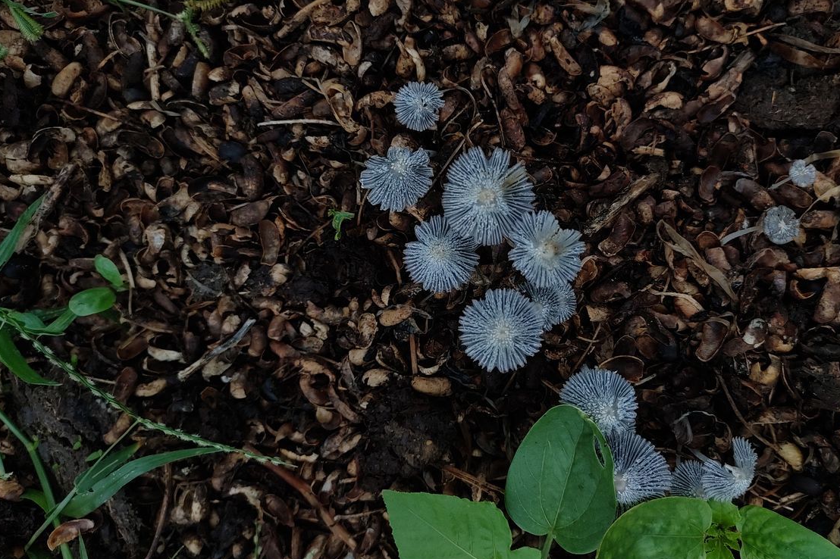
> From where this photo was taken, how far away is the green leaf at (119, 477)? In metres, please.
0.240
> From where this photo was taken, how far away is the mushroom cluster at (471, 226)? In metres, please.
0.232
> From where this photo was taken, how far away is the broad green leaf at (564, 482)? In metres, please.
0.221
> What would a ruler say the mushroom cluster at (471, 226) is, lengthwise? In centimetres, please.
8.3
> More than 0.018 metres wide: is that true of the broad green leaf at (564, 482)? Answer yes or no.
Yes.
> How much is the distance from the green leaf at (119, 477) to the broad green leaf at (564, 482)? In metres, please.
0.131
